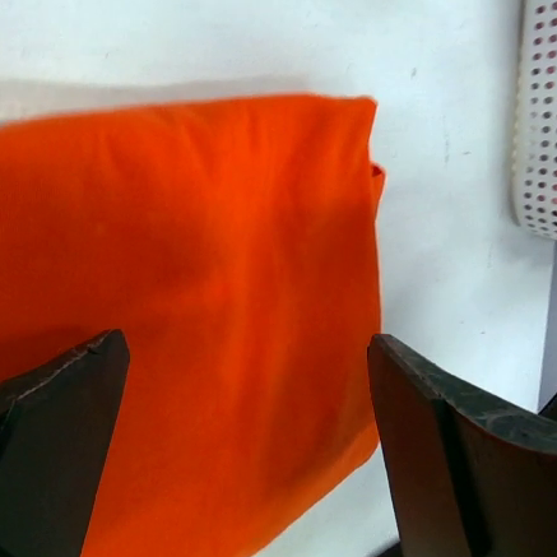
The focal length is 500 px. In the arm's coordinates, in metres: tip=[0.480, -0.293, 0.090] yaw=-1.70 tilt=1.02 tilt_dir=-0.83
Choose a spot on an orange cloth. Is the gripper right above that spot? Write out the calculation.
Orange cloth: pixel (205, 228)
Where the gripper would land: (176, 324)
Offset right in the image ≈ 0.014 m
Offset up in the image ≈ 0.033 m
Image right, in the arm's axes = (cos(yaw), sin(yaw)) = (cos(-1.70), sin(-1.70)) = (-0.129, -0.992)
Image up, in the arm's axes = (-sin(yaw), cos(yaw)) = (0.992, -0.129)
Move = offset right · image right + offset up · image up = 0.014 · (-0.129, -0.992) + 0.033 · (0.992, -0.129) = (0.031, -0.018) m
New position = tip + move = (0.480, -0.293) + (0.031, -0.018) = (0.511, -0.311) m
Distance to move = √(0.031² + (-0.018)²) = 0.036 m
Lined up (within 0.02 m)? 0.036 ≥ 0.02, so no
